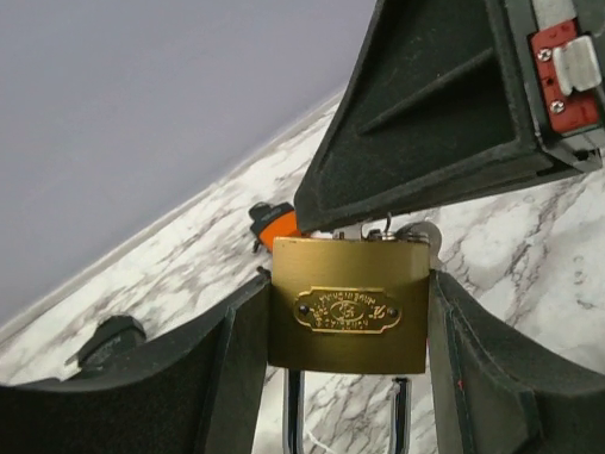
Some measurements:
The span of the brass padlock from edge to edge is 0.046m.
The brass padlock lies at roughly 0.136m from the camera.
